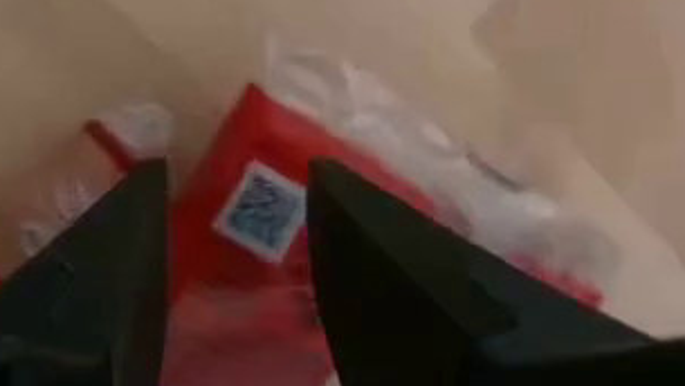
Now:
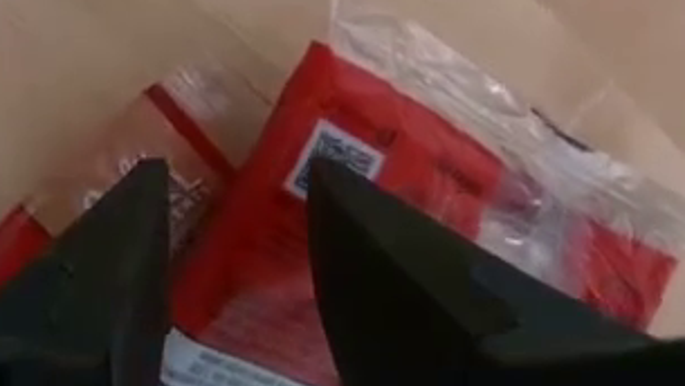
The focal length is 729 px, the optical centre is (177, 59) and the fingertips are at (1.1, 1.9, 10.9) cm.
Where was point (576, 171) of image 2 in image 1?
[508, 211]
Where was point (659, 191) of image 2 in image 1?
[588, 231]
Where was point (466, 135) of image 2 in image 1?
[399, 176]
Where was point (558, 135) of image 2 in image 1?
[490, 176]
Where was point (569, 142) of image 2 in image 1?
[502, 183]
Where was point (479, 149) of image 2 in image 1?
[411, 189]
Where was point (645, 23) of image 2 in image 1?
[581, 69]
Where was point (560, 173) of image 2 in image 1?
[492, 213]
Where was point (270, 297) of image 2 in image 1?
[198, 334]
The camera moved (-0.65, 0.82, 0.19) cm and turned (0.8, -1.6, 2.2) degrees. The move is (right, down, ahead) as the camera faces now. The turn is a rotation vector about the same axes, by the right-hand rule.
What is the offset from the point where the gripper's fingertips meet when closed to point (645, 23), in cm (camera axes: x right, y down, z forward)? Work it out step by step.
In image 1: (581, 69)
Lens distortion: small
With the camera's turn undone = (581, 69) rotated by (-0.8, 1.6, -2.2) degrees = (608, 63)
Parallax in y = 63 - 23 = 40 px
Pixels from centre = 63 - 59 = 4 px
Depth = (focal length * move down - pixels from centre * move ahead) / parallax = (729 * 0.82 - 4 * 0.19) / 40 = (597.78 - 0.76) / 40 = 597.02 / 40 = 14.9 cm
Right of the camera = (x - centre x) * depth / focal length = (645 - 177) * 14.9 / 729 = 9.6 cm
Down from the camera = (y - centre y) * depth / focal length = (23 - 59) * 14.9 / 729 = -0.7 cm
Offset = (right, down, depth) - fingertips = (9.6, -0.7, 14.9) - (1.1, 1.9, 10.9) = (8.5, -2.6, 4.0) cm
Is that point where the fingertips would close? no
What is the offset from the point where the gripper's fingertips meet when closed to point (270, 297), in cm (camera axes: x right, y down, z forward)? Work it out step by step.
In image 1: (198, 334)
Lens distortion: small
With the camera's turn undone = (198, 334) rotated by (-0.8, 1.6, -2.2) degrees = (229, 345)
Parallax in y = 345 - 297 = 48 px
Pixels from centre = 345 - 59 = 286 px
Depth = (focal length * move down - pixels from centre * move ahead) / parallax = (729 * 0.82 - 286 * 0.19) / 48 = (597.78 - 54.34) / 48 = 543.44 / 48 = 11.3 cm
Right of the camera = (x - centre x) * depth / focal length = (270 - 177) * 11.3 / 729 = 1.4 cm
Down from the camera = (y - centre y) * depth / focal length = (297 - 59) * 11.3 / 729 = 3.7 cm
Offset = (right, down, depth) - fingertips = (1.4, 3.7, 11.3) - (1.1, 1.9, 10.9) = (0.3, 1.8, 0.4) cm
Is that point where the fingertips would close? no
